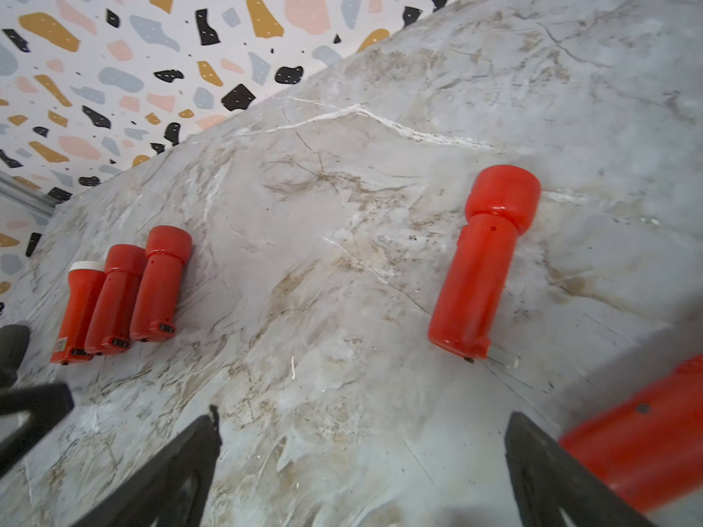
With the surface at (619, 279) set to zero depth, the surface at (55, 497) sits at 12.6 cm.
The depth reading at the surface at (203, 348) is 30.5 cm.
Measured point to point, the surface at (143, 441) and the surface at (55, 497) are 11.6 cm apart.
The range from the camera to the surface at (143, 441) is 28.7 cm.
